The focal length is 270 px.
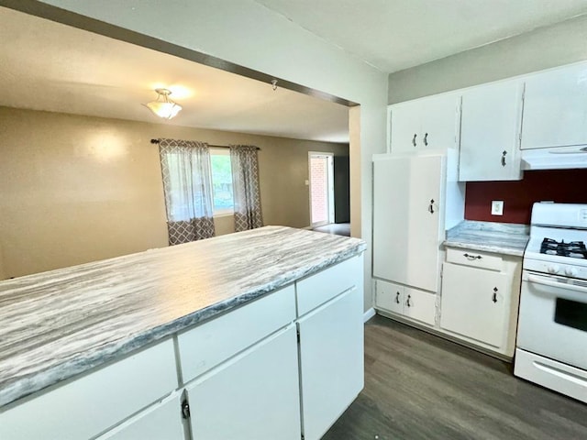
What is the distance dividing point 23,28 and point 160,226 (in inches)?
126

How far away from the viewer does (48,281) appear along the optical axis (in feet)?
3.57

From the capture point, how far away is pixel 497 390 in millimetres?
1766

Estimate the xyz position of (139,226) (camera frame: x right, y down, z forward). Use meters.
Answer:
(-2.46, 0.11, 4.28)

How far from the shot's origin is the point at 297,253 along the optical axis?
1374mm

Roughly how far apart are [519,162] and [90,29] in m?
2.70

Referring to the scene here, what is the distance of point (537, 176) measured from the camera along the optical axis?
215cm

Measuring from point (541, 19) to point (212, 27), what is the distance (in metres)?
2.16

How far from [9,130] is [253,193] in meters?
3.58

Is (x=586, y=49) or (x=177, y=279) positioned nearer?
(x=177, y=279)

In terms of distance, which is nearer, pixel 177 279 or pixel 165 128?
pixel 177 279

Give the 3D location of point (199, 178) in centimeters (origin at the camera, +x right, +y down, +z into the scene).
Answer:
(-170, -75, 483)

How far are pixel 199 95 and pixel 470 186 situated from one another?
9.70 feet

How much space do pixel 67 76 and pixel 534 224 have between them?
4087 mm

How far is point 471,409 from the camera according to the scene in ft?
5.34

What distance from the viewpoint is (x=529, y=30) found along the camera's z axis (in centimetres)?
193

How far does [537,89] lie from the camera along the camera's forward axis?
74.2 inches

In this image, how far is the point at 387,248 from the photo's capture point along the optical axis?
8.33 ft

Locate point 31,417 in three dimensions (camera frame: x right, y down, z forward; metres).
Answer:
(-0.56, 0.42, 0.57)

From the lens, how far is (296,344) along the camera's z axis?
1.19m

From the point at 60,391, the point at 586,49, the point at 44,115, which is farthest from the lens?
the point at 44,115

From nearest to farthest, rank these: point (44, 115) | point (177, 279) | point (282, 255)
1. point (177, 279)
2. point (282, 255)
3. point (44, 115)

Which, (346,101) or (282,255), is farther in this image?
(346,101)
